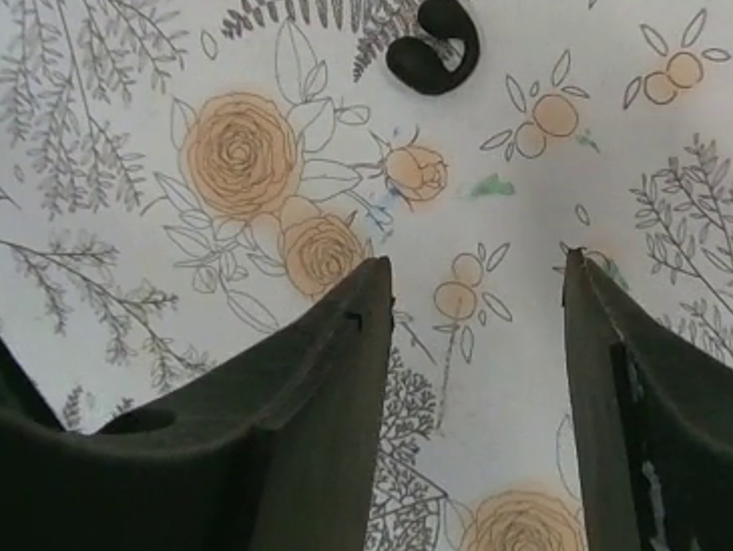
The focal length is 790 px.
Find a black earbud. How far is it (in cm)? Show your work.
Pixel: (414, 63)
Endpoints: (410, 86), (466, 12)
Size in the image = sqrt((466 - 410)^2 + (86 - 12)^2) = 93 px
True size: about 2.6 cm
Distance = focal length * true size / size in the image = 790 * 2.6 / 93 = 22.1 cm
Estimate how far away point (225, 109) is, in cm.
24.4
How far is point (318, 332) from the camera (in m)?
0.103
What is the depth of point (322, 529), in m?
0.085
